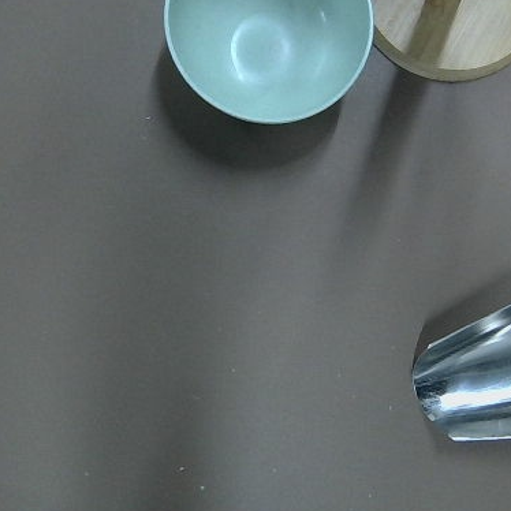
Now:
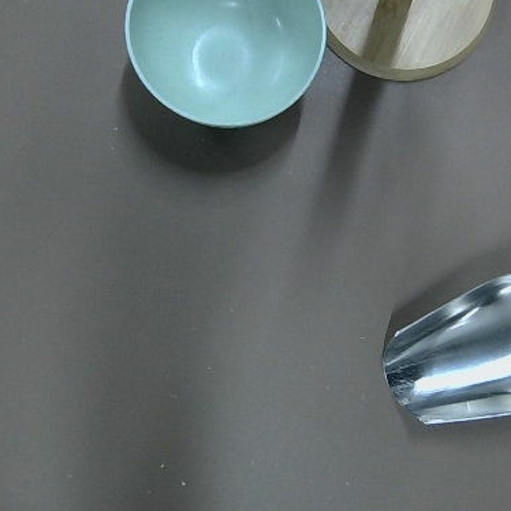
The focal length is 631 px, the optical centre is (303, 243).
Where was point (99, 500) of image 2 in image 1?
[114, 500]
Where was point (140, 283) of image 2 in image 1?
[165, 279]
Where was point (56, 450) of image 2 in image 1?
[73, 446]
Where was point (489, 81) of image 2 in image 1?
out of view
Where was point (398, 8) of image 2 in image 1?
[447, 5]
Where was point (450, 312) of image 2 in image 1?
[484, 327]
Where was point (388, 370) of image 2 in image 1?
[418, 383]
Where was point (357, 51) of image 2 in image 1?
[402, 48]
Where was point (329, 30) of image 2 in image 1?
[375, 26]
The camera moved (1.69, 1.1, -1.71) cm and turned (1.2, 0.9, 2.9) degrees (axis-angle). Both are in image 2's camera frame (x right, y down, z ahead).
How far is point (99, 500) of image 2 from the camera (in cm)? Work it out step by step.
In image 1: (114, 500)
Lens distortion: small
With the camera's turn undone = (114, 500) rotated by (-1.2, -0.9, -2.9) degrees = (115, 526)
Disparity in y = 526 - 500 = 26 px
Pixels from centre = 526 - 243 = 283 px
Depth = (focal length * move down - pixels from centre * move ahead) / disparity = (631 * 1.1 - 283 * (-1.71)) / 26 = (694.1 - (-483.93)) / 26 = 1178.03 / 26 = 45.3 cm
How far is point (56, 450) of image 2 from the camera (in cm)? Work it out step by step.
In image 1: (73, 446)
Lens distortion: small
With the camera's turn undone = (73, 446) rotated by (-1.2, -0.9, -2.9) degrees = (71, 474)
Disparity in y = 474 - 450 = 24 px
Pixels from centre = 474 - 243 = 231 px
Depth = (focal length * move down - pixels from centre * move ahead) / disparity = (631 * 1.1 - 231 * (-1.71)) / 24 = (694.1 - (-395.01)) / 24 = 1089.11 / 24 = 45.4 cm
